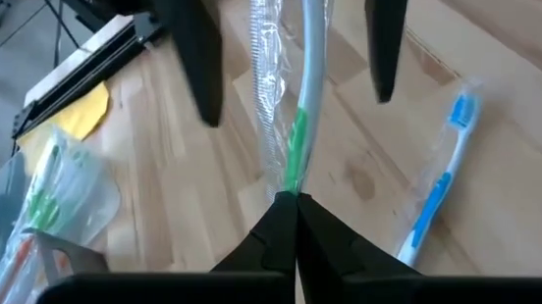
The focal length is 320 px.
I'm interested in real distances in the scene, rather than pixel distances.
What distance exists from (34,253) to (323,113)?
31.6 centimetres

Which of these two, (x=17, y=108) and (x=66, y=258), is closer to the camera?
(x=66, y=258)

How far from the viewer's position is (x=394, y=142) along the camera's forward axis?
0.270 metres

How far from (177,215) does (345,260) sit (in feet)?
1.018

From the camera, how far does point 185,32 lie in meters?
0.113

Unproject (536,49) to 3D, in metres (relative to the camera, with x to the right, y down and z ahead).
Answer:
(0.208, -0.080, 0.250)

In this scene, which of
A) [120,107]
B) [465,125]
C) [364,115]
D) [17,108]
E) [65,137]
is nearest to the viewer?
[465,125]

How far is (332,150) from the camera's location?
0.294 metres

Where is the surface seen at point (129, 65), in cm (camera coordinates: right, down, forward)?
(-24.7, -15.1, 55.0)

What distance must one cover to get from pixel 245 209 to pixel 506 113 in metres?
0.229

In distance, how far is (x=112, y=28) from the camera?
627 millimetres

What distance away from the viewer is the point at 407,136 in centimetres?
26.7

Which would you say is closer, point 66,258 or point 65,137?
point 66,258

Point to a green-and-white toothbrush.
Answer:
(306, 87)

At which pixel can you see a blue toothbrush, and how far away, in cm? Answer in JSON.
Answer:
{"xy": [435, 190], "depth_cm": 23.3}

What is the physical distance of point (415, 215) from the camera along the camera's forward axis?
0.777 feet

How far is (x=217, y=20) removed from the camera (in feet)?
0.460

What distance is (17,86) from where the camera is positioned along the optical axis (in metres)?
3.397
